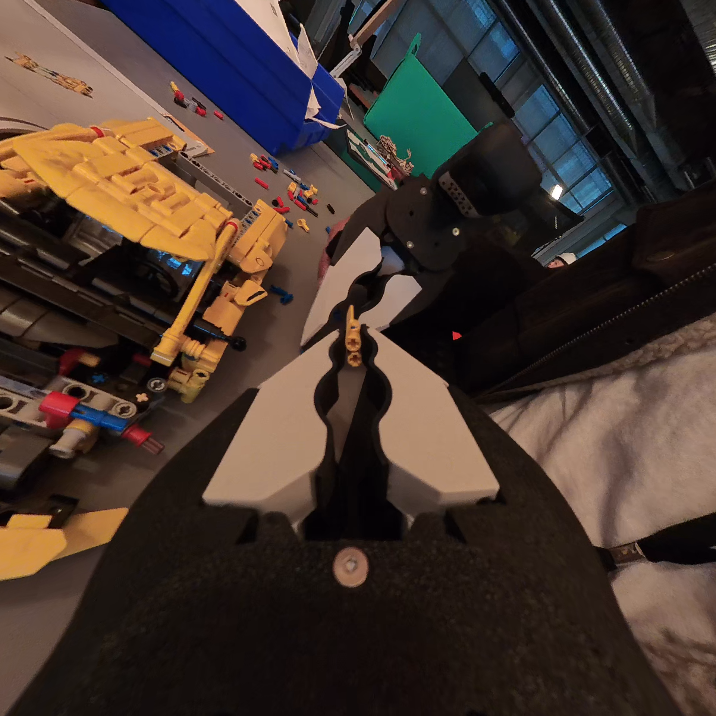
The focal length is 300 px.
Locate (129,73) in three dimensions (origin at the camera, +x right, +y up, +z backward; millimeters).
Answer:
(-231, 288, -304)

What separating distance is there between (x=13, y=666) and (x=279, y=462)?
105 mm

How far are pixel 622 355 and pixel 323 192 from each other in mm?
439

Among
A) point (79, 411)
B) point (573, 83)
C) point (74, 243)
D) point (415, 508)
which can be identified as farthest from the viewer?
point (573, 83)

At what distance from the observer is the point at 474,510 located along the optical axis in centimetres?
6.2

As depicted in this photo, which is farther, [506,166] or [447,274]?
[447,274]

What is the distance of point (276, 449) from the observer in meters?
0.075

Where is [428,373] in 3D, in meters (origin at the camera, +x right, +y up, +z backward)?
(0.024, -0.005, -0.102)

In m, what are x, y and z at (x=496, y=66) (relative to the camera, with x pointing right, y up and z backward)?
(2.291, 4.814, -4.969)

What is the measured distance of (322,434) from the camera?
79mm

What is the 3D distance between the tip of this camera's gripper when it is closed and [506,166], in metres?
0.116

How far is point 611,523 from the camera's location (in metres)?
0.176

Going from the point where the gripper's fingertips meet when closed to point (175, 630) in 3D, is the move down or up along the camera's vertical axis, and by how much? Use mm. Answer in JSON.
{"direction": "down", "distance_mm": 53}

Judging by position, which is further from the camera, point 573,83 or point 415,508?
point 573,83

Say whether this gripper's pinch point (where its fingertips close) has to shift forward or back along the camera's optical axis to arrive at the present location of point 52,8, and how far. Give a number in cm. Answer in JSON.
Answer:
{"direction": "forward", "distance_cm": 12.9}

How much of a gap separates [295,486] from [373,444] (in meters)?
0.146

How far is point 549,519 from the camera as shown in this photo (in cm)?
6.0

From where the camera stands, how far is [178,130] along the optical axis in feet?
0.989

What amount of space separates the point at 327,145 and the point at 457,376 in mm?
590

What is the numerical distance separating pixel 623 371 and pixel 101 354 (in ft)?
1.058

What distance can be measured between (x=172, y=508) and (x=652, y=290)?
31.5 cm

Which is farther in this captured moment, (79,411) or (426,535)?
(79,411)

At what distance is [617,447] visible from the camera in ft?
0.639

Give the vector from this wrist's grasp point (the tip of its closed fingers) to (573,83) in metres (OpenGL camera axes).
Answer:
(3.298, 4.184, -4.439)

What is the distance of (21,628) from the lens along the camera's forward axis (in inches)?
3.60

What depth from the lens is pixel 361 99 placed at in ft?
7.500

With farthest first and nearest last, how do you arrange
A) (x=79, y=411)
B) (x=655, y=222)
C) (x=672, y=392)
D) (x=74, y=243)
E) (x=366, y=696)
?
(x=655, y=222)
(x=672, y=392)
(x=74, y=243)
(x=79, y=411)
(x=366, y=696)
